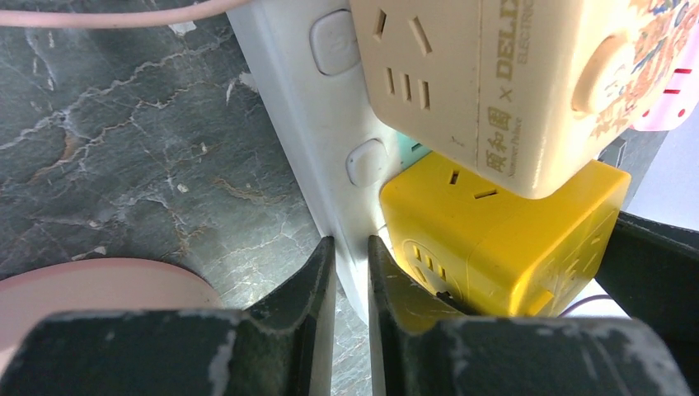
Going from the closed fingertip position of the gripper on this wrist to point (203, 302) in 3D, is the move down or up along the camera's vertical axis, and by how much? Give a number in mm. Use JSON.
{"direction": "down", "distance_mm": 19}

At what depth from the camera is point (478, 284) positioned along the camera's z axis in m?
0.107

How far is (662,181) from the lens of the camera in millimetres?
548

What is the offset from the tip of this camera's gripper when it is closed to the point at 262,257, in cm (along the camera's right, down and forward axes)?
(-3.9, 0.7, 0.7)

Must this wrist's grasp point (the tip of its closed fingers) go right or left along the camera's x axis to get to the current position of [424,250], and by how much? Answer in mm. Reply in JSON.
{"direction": "right", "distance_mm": 26}

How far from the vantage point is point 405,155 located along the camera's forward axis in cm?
13.2

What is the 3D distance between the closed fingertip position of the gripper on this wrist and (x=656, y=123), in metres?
0.231

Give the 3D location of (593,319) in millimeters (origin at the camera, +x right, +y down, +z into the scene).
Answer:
(23, 12, 34)

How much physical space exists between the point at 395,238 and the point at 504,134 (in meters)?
0.078

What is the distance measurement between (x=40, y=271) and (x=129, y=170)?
1.48 inches

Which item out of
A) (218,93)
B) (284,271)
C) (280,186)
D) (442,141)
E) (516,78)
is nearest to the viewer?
(516,78)

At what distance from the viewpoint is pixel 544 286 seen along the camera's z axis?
0.109m

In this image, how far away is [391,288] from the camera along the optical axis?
0.295 feet

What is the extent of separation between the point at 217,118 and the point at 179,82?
0.052 ft

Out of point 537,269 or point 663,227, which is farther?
point 663,227

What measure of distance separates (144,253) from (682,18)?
15.7 cm

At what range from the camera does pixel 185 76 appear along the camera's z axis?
10.5 cm

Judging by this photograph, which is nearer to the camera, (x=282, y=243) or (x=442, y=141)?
(x=442, y=141)

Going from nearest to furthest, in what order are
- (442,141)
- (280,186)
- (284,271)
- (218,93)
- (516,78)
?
(516,78), (442,141), (218,93), (280,186), (284,271)

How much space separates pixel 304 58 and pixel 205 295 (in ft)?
0.310

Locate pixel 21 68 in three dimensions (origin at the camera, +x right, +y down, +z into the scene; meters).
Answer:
(-0.079, -0.031, 0.084)

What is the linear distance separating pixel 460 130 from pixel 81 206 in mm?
109

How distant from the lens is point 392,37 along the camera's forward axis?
0.265ft

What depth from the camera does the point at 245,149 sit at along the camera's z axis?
0.418 feet

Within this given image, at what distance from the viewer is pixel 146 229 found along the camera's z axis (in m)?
0.120

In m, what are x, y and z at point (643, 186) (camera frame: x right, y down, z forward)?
(0.464, -0.021, 0.569)

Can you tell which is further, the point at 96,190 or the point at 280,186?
the point at 280,186
